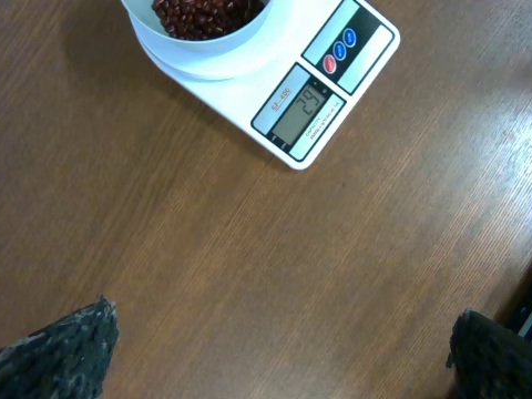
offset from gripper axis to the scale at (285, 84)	Left: 0.4 cm / up: 2.5 cm
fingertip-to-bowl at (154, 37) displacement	Left: 10.1 cm / up: 6.4 cm / forward: 22.1 cm
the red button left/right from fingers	Right: 3.4 cm
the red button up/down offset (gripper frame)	Up: 4.3 cm
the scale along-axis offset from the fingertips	24.9 cm
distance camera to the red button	31.0 cm
